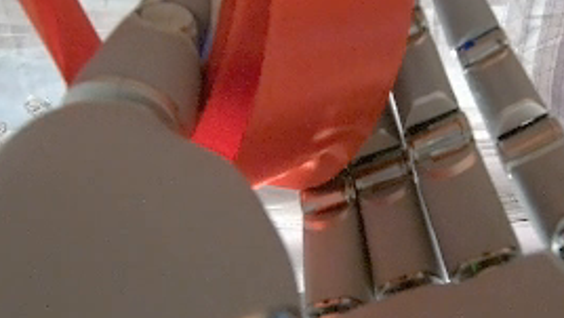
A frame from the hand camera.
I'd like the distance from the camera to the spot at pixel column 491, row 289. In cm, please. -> 7 cm
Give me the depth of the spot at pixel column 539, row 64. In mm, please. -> 550 mm
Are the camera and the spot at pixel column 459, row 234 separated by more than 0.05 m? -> Yes
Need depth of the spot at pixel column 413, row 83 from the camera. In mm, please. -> 122 mm
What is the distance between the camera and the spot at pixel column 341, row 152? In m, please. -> 0.12 m
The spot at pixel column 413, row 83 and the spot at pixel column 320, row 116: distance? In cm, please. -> 3 cm
